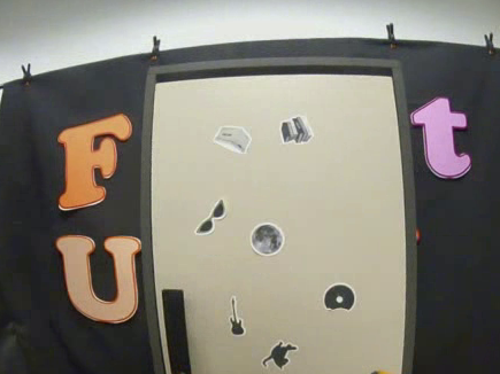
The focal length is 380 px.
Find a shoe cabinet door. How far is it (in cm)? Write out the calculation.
Location: (282, 278)
Edges: (153, 277), (415, 273)
Span in pixels = √((415 - 153)² + (277 - 273)²) = 262 px
Real span ≈ 35.0 cm
Depth = focal length × real span / span in pixels = 380 × 35.0 / 262 = 50.8 cm
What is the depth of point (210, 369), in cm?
47.8
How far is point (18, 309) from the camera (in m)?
0.960
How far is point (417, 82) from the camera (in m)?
1.031
